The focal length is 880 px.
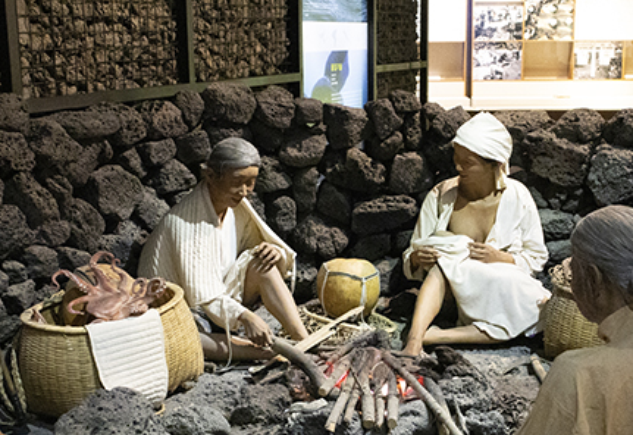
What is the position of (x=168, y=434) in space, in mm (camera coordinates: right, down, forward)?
(-608, 888, 3579)

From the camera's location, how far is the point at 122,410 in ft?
11.3

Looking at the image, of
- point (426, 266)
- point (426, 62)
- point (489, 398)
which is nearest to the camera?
point (489, 398)

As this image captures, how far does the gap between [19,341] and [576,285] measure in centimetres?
266

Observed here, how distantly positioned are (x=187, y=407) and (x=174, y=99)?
2155mm

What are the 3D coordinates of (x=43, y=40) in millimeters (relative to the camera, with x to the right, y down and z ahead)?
(-1395, -901, 4541)

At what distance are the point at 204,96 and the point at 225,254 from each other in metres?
1.03

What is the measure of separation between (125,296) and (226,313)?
79 cm

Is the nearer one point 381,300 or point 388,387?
point 388,387

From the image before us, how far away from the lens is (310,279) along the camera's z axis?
624 cm

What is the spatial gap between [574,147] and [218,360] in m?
2.97

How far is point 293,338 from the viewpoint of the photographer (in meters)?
5.22

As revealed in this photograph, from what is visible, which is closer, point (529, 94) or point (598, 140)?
point (598, 140)

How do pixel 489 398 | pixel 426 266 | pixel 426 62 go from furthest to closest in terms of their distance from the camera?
pixel 426 62 > pixel 426 266 > pixel 489 398

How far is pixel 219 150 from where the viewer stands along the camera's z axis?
16.2 feet

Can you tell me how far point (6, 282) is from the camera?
14.1 feet

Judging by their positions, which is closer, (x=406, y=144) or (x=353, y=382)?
(x=353, y=382)

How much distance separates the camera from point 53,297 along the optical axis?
438 cm

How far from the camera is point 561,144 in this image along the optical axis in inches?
245

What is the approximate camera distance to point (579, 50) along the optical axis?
9.35 m

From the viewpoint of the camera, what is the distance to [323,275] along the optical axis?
5.81 metres

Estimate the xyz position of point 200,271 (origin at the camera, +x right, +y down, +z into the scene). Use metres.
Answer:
(-0.65, 0.30, 4.92)

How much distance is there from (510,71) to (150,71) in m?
5.23
